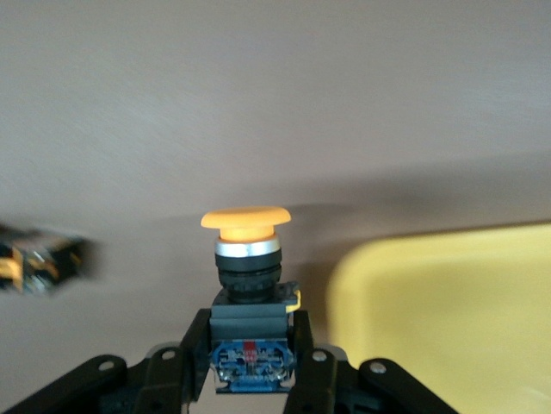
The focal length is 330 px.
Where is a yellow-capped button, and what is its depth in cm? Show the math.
Pixel: (244, 224)
Endpoints: (209, 228), (288, 221)
Apparent size = √((288 - 209)² + (228 - 221)²) = 79 px
Actual size ≈ 3.6 cm
Depth = focal length × actual size / apparent size = 330 × 3.6 / 79 = 15.0 cm
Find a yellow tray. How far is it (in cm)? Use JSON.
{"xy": [452, 305], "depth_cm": 22.3}
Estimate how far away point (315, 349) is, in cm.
11.9
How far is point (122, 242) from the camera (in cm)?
22.3
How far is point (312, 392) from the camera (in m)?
0.09
